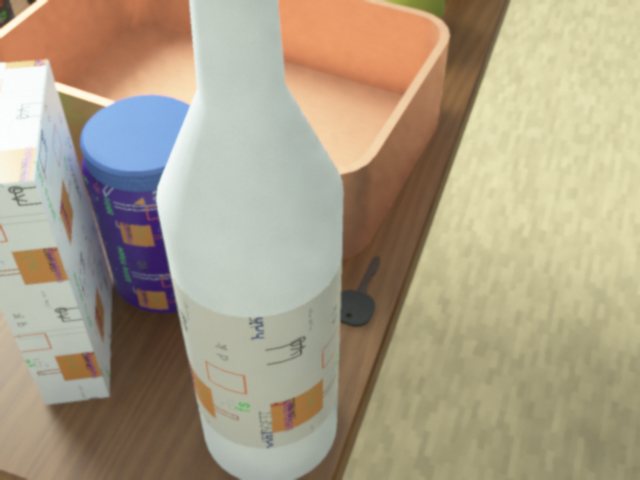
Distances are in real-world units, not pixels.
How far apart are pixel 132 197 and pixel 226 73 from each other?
18.9cm

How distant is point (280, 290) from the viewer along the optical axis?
0.333 meters

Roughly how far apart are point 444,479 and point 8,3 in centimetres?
87.7

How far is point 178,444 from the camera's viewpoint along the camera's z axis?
1.540ft

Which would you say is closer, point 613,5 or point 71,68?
point 71,68

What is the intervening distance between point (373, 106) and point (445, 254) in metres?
0.882

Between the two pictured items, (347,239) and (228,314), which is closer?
(228,314)

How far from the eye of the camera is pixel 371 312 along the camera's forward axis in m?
0.529

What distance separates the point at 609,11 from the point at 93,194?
1876 millimetres

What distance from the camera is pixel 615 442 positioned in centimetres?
126.4

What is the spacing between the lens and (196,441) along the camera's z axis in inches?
18.53

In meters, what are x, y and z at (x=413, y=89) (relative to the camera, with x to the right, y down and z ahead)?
(0.062, -0.101, 0.558)

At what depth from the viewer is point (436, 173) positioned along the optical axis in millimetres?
619

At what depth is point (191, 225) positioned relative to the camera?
317 millimetres

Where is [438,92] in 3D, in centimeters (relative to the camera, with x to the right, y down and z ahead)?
(8.8, -10.9, 61.9)

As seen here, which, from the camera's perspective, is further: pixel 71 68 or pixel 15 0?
pixel 15 0

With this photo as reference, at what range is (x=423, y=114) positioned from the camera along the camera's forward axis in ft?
1.959
